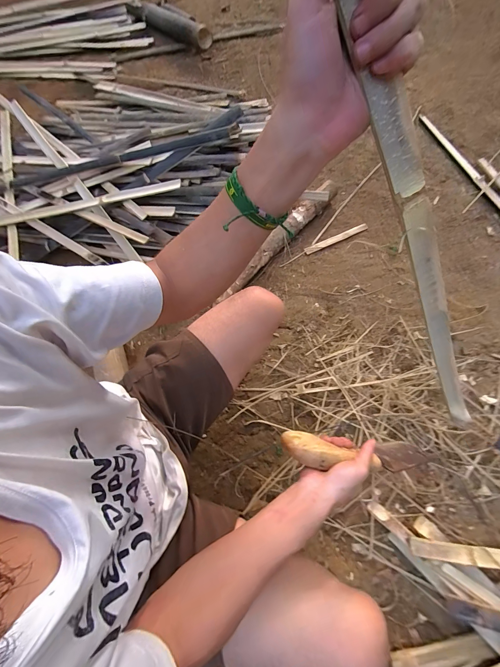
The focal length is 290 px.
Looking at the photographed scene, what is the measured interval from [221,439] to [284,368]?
0.867ft

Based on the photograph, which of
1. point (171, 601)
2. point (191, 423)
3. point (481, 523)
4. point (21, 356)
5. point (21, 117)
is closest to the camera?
point (21, 356)

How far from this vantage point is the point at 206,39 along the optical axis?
4.638ft

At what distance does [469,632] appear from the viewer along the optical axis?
616mm

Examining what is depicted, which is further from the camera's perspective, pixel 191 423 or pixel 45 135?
pixel 45 135

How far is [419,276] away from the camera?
35.4 cm

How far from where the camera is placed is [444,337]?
438mm

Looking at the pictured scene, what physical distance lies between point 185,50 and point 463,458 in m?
2.060

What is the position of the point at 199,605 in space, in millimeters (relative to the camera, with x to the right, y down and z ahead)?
(-57, 304, 326)

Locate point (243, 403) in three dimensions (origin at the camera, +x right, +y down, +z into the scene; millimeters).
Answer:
(-19, 194, 814)

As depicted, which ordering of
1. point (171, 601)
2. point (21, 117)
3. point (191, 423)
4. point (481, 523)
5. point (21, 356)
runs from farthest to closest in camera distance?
point (21, 117), point (481, 523), point (191, 423), point (171, 601), point (21, 356)

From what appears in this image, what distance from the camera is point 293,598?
1.221ft

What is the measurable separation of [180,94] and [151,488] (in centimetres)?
159.6

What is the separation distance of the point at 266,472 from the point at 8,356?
672 millimetres

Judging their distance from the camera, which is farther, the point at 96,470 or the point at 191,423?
the point at 191,423

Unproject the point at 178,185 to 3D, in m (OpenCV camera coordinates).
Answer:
(-0.219, -0.449, 0.887)

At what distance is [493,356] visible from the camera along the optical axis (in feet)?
2.760

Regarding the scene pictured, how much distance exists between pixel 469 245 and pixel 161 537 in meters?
1.205

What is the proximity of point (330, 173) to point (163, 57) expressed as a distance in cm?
113.9

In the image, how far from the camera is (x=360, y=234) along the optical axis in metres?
1.024

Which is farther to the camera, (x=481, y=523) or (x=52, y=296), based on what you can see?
(x=481, y=523)

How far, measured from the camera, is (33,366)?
0.764 ft

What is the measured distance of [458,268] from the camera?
96.2 centimetres
